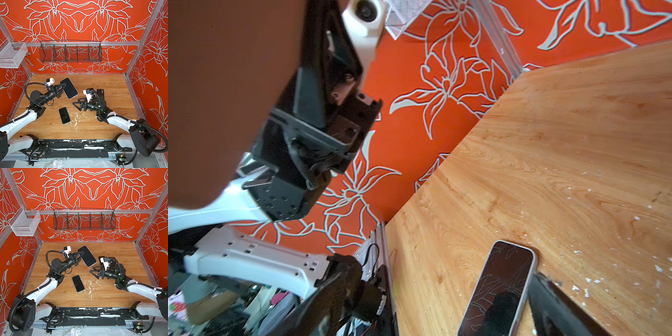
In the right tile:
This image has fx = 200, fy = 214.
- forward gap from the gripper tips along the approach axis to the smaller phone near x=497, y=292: 11.6 centimetres
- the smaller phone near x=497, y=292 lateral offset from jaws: right: 8.8 centimetres
